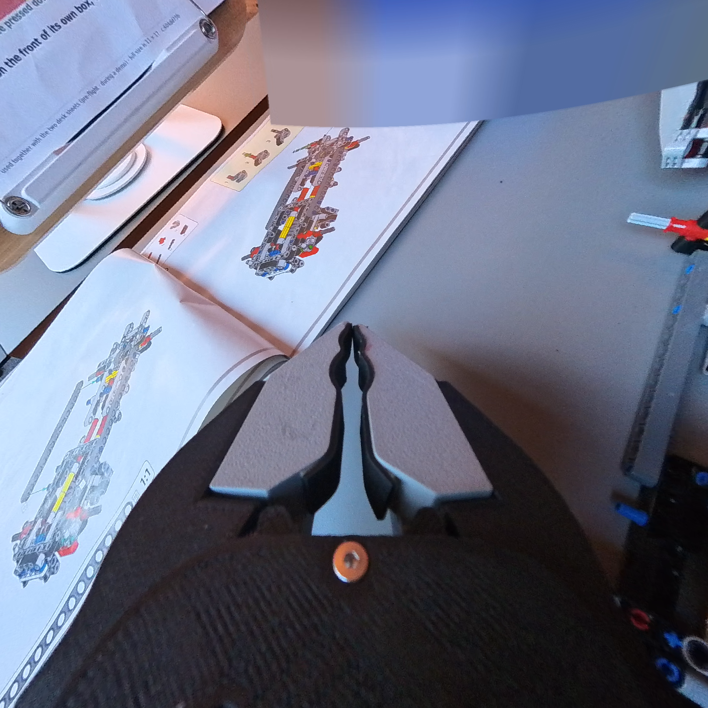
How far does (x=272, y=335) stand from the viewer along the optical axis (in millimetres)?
192

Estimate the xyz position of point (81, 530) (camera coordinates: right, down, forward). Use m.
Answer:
(-0.145, 0.094, 0.158)

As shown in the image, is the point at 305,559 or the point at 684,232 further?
the point at 684,232

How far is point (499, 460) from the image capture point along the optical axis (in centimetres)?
7.1

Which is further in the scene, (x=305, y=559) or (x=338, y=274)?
(x=338, y=274)

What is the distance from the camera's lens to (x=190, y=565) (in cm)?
4.9

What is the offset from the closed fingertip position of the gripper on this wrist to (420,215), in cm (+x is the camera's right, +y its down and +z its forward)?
(4.7, -8.1, 5.5)

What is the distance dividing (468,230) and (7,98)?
299mm

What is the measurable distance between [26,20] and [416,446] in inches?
13.25

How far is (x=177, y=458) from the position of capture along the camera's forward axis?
7.1cm

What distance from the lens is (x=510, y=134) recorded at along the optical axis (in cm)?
21.5

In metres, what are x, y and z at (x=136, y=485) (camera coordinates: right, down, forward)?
(-0.112, 0.068, 0.153)

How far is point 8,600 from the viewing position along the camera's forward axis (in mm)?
158

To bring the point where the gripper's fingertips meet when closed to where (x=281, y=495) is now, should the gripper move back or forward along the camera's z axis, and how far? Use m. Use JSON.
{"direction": "back", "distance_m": 0.088}

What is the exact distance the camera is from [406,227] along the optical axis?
20.6cm

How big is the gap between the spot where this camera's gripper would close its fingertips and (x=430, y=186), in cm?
13.0

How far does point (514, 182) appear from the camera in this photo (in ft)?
0.65

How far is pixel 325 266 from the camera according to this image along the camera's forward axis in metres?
0.20

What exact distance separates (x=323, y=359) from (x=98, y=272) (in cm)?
23.8

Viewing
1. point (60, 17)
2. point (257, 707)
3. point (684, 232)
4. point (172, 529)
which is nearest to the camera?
point (257, 707)

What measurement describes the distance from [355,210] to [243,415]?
0.18m

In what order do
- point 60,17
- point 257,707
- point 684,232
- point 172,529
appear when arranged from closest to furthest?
1. point 257,707
2. point 172,529
3. point 684,232
4. point 60,17

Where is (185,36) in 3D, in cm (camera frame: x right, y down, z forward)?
(-12.4, -23.5, 21.9)

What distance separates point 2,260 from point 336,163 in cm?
24.3

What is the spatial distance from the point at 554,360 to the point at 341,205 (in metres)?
0.17

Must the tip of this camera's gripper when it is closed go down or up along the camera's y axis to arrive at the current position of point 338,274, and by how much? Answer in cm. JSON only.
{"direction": "up", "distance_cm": 3.8}

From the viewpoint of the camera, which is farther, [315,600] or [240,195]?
[240,195]
